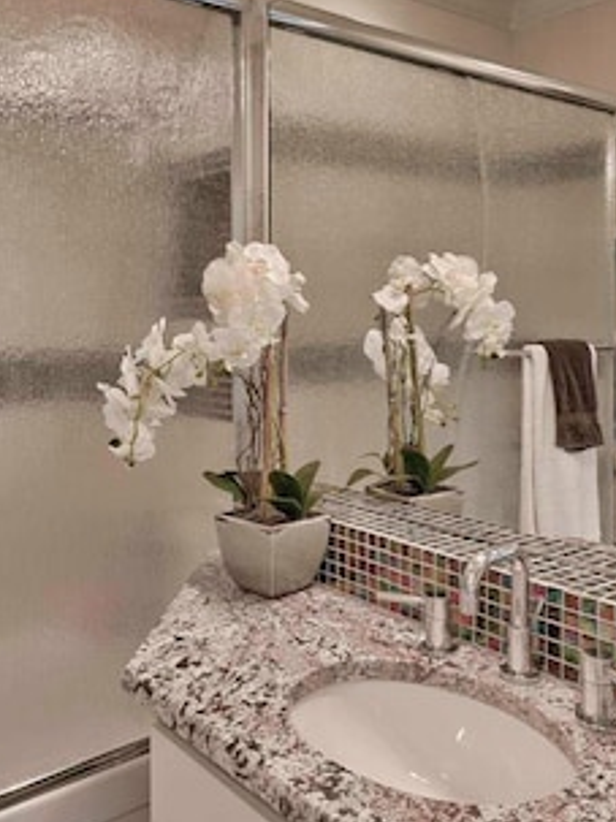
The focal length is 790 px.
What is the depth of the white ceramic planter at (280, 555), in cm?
122.9
